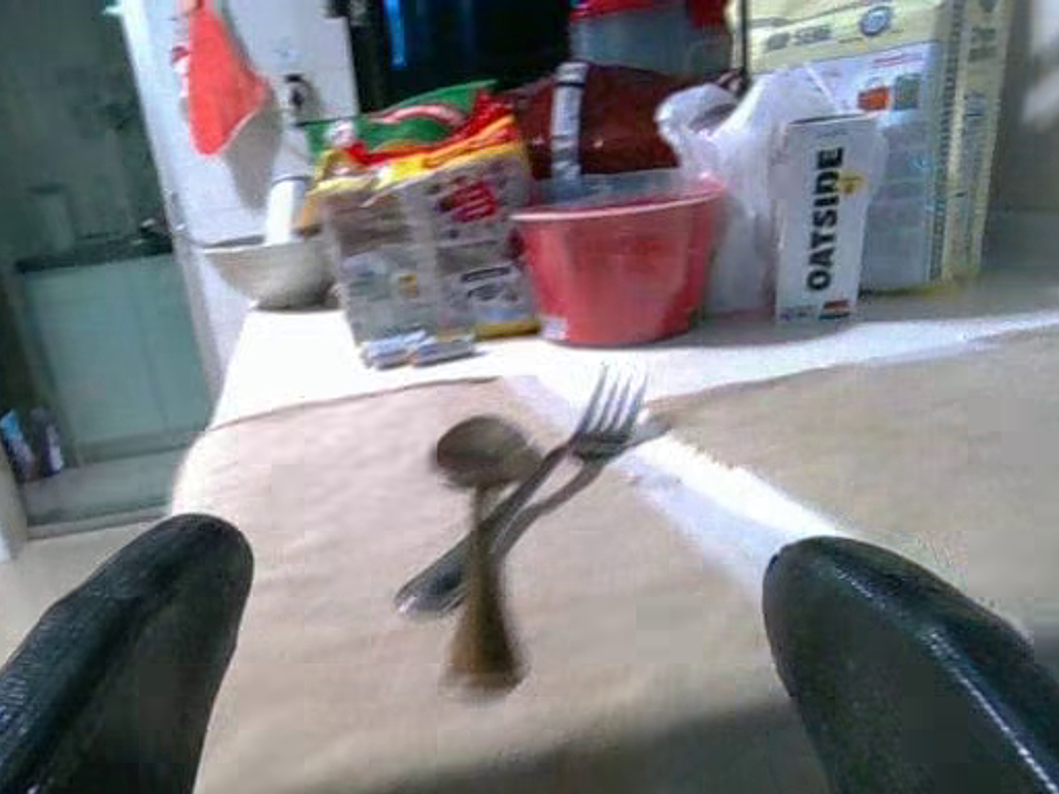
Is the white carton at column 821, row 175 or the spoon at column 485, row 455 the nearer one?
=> spoon
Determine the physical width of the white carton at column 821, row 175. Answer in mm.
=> 47
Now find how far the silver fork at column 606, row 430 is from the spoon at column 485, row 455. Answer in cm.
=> 5.4
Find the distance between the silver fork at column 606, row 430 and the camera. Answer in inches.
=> 14.1
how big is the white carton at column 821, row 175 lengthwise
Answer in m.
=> 0.108
